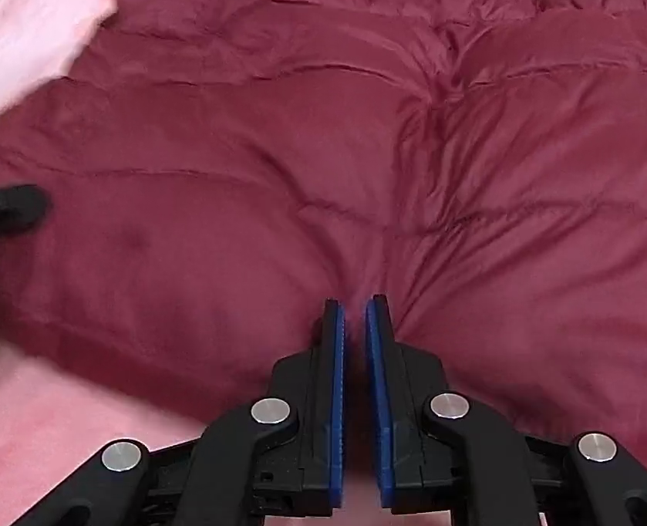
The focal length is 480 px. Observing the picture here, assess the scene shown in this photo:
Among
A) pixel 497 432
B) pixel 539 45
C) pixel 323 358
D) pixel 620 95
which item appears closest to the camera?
pixel 497 432

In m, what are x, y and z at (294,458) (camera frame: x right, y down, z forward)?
(-0.005, 0.032, 0.074)

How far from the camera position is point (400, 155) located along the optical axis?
156mm

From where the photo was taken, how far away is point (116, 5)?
0.950ft

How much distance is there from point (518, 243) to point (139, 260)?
0.381 feet

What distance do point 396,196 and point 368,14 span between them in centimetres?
12.2

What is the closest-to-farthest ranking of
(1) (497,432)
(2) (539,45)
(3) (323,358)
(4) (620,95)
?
(1) (497,432) → (3) (323,358) → (4) (620,95) → (2) (539,45)

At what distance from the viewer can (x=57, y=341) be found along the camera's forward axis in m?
0.166

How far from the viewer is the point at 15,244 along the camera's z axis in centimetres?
16.9

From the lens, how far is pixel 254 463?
0.070m

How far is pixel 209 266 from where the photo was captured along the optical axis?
0.467ft

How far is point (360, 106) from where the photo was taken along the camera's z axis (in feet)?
0.554

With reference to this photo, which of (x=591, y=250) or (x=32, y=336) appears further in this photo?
(x=32, y=336)

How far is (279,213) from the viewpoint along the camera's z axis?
0.149 metres

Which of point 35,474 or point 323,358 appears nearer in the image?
point 323,358

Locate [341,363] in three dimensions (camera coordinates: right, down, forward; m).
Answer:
(0.004, 0.021, 0.098)

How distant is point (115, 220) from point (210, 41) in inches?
5.14

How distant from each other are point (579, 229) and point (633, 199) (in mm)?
21

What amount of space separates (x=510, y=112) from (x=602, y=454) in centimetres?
11.9

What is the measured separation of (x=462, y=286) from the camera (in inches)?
4.66

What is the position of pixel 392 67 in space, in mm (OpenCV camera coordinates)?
(29, -81, 185)

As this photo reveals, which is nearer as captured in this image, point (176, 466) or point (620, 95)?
point (176, 466)

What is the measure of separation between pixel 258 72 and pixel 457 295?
140 millimetres
